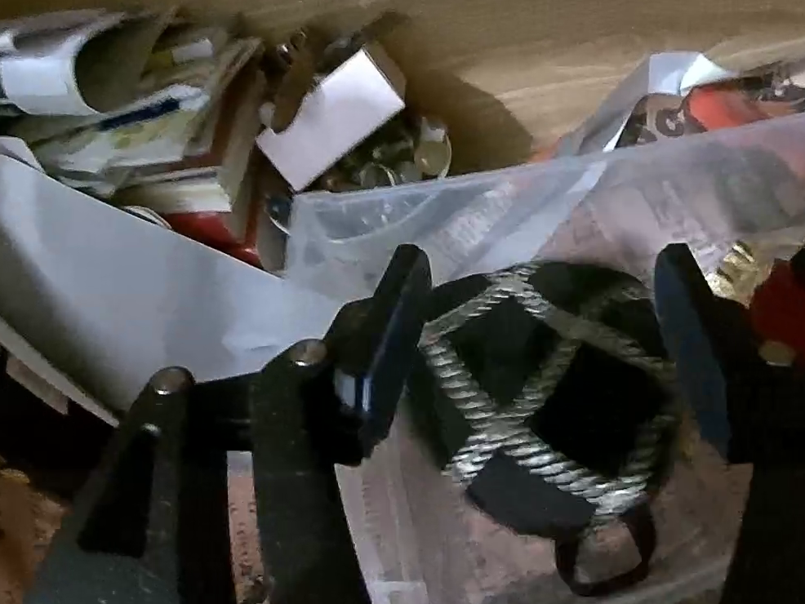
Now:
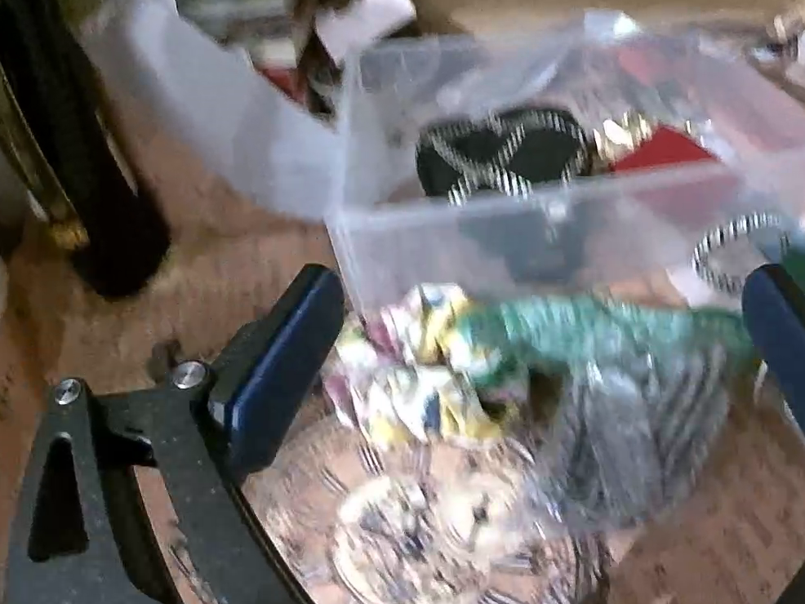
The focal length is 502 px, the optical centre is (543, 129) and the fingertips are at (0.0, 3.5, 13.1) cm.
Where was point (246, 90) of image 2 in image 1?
[163, 266]
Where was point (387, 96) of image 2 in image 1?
[370, 241]
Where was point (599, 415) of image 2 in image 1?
out of view
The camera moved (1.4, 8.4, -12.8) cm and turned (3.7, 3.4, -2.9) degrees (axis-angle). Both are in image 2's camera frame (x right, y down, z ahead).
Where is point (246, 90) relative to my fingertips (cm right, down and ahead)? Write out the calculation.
Same point in image 1: (163, 266)
Lens distortion: too large to triangulate
Depth ≈ 27.9 cm
Right of the camera ≈ -18.9 cm
Down from the camera ≈ -2.5 cm
From the fingertips = (right, down, depth) - fingertips = (-18.9, -2.5, 27.9) - (0.0, 3.5, 13.1) = (-18.9, -6.0, 14.8) cm
Is that point where the fingertips would close? no
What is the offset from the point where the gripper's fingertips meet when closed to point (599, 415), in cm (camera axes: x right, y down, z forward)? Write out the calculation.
Same point in image 1: out of view, so can't triangulate
Depth ≈ 14.7 cm
Right of the camera ≈ 1.9 cm
Down from the camera ≈ 9.5 cm
From the fingertips = (right, down, depth) - fingertips = (1.9, 9.5, 14.7) - (0.0, 3.5, 13.1) = (1.9, 6.0, 1.6) cm
Is that point where the fingertips would close? no
